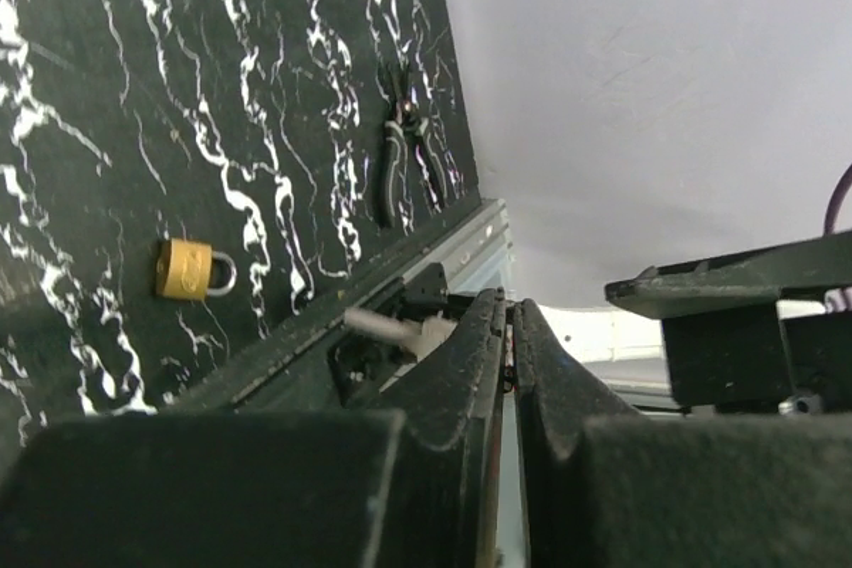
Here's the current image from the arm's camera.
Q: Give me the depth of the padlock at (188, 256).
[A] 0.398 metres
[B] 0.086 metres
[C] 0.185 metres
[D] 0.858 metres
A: [A]
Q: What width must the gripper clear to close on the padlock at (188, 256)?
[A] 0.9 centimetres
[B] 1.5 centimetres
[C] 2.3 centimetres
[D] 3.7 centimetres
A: [D]
